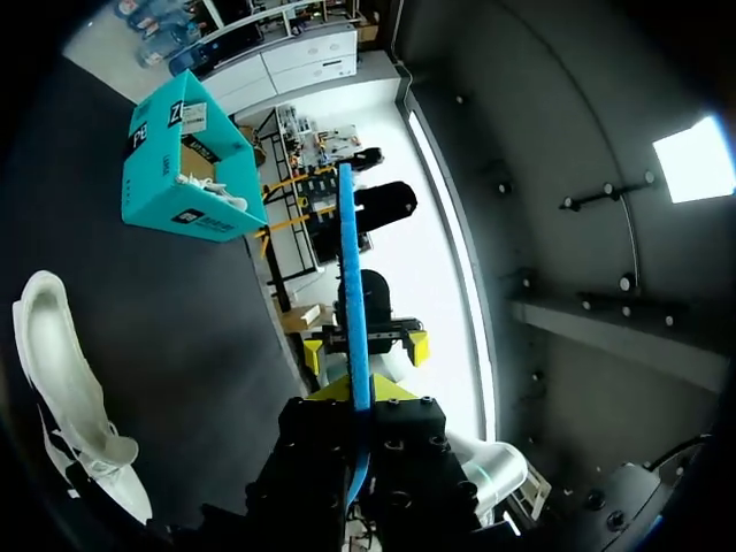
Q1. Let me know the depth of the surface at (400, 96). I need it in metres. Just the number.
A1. 3.048

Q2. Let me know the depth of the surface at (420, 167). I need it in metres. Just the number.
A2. 3.248

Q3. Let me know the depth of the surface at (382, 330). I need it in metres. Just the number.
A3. 0.300

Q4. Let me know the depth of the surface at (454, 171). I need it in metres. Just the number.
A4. 2.859

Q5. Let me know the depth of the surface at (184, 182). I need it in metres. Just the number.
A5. 0.262

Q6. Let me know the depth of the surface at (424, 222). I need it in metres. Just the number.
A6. 3.246

